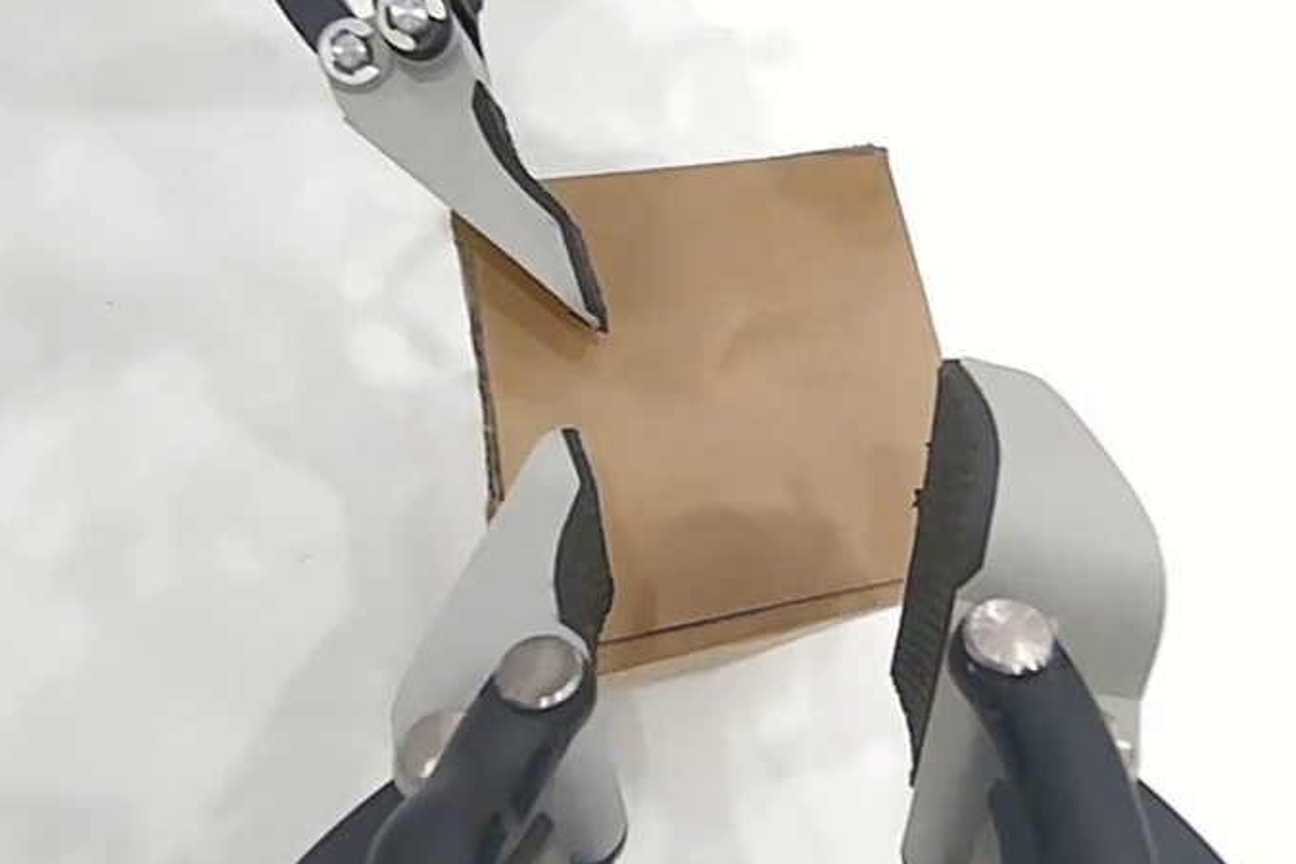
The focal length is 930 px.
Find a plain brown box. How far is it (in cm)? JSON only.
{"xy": [755, 396], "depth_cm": 16.6}
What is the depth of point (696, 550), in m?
0.157
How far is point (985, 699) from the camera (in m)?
0.079
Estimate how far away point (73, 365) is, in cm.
22.2
